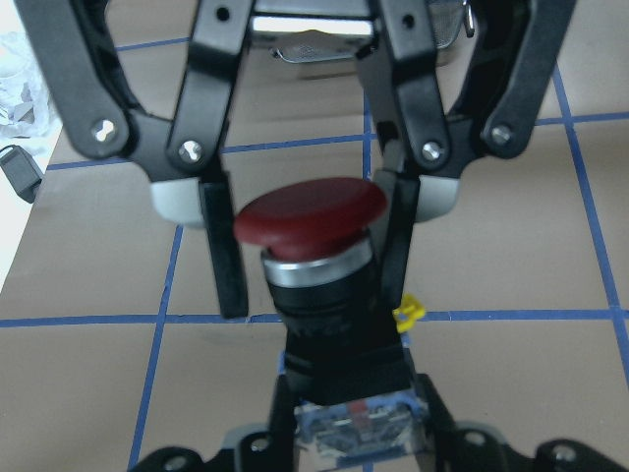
In this image, the depth of the spot at pixel (x=402, y=347) is roughly 13.4 cm.
The spot at pixel (x=296, y=28) and the spot at pixel (x=540, y=158) differ in depth, and the closer of them is the spot at pixel (x=296, y=28).
Of the spot at pixel (x=460, y=253) and the spot at pixel (x=596, y=46), the more distant from the viewpoint is the spot at pixel (x=596, y=46).
